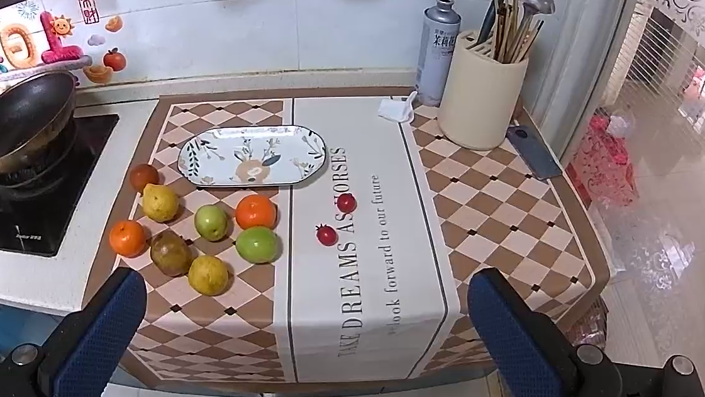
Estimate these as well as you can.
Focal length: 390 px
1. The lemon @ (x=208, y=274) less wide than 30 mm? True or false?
false
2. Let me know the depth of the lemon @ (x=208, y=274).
Looks like 50.6 cm.
